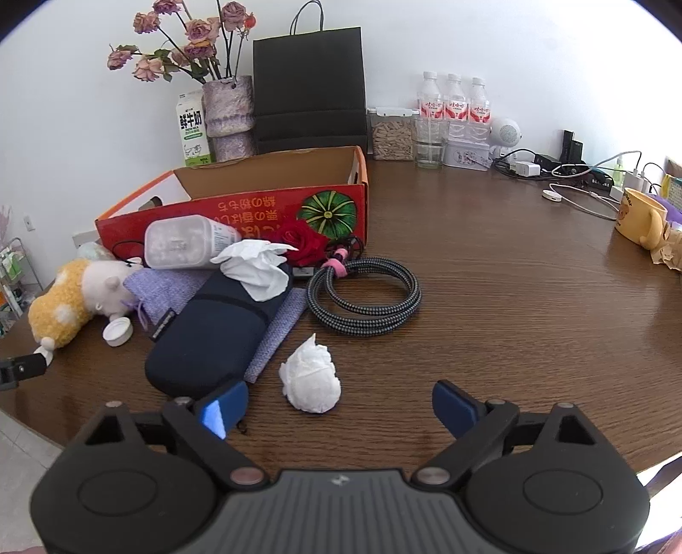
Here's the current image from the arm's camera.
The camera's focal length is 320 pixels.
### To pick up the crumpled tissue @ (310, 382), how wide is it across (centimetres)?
Approx. 3.5 cm.

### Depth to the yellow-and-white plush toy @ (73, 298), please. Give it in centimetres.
Approx. 22.8 cm.

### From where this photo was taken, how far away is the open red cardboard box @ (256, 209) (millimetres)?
Approx. 299 mm.

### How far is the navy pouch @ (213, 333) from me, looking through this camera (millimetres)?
Approx. 195 mm.

